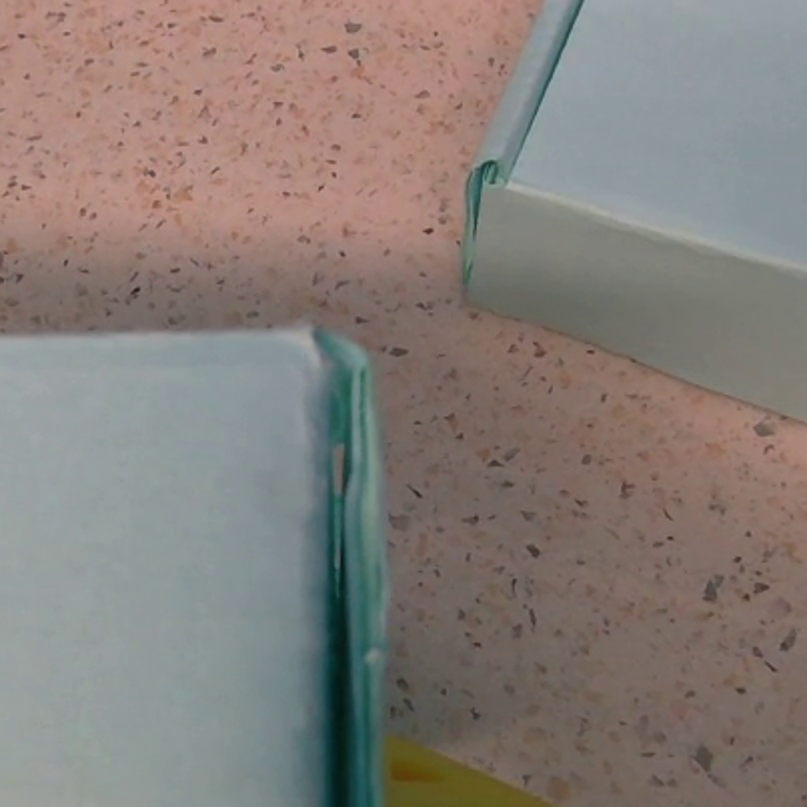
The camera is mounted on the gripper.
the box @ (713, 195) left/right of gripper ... right
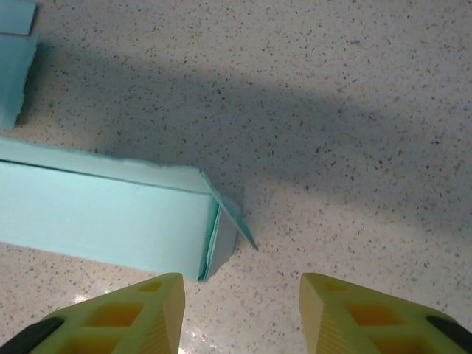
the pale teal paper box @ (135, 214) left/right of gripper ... left
